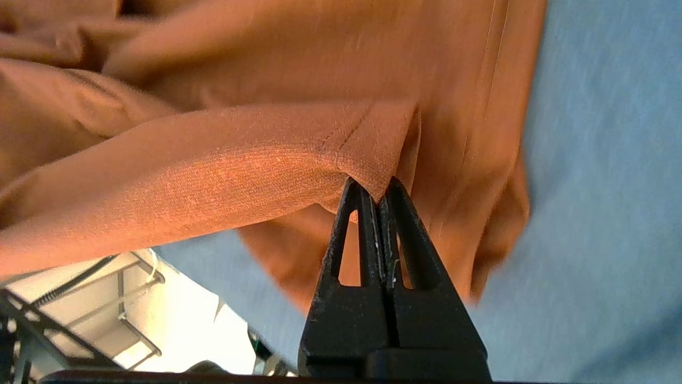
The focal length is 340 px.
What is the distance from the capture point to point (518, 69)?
147 mm

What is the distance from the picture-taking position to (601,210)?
0.465 feet

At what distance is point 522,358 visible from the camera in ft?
0.57

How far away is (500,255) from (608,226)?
0.04 metres

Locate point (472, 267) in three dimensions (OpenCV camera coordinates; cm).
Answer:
(6.3, 3.6, 16.6)

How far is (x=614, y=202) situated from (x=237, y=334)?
87.8cm

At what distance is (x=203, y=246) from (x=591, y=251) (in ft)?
0.79

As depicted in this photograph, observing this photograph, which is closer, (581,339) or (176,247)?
(581,339)

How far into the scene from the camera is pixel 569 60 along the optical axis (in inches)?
5.32

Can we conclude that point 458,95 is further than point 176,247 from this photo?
No

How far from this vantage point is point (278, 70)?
0.629 feet

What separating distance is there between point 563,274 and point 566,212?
0.03 metres

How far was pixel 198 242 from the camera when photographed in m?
0.26

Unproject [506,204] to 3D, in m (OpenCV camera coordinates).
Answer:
(0.077, 0.006, 0.161)

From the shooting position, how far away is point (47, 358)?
1.522 feet

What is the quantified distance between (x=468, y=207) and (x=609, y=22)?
88mm

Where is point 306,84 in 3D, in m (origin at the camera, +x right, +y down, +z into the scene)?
(-0.020, -0.059, 0.187)

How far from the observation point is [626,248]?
0.462 feet

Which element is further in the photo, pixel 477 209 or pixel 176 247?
pixel 176 247

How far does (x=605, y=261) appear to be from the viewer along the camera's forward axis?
0.478ft

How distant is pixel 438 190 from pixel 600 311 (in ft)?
0.29
